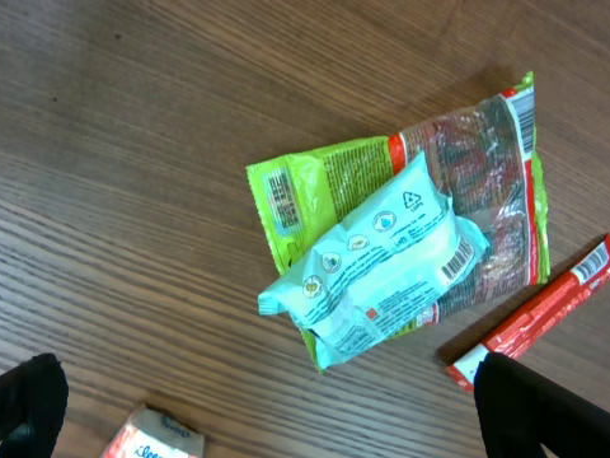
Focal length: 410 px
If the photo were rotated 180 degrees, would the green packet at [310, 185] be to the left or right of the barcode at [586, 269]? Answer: right
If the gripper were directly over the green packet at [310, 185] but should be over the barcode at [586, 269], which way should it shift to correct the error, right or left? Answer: right
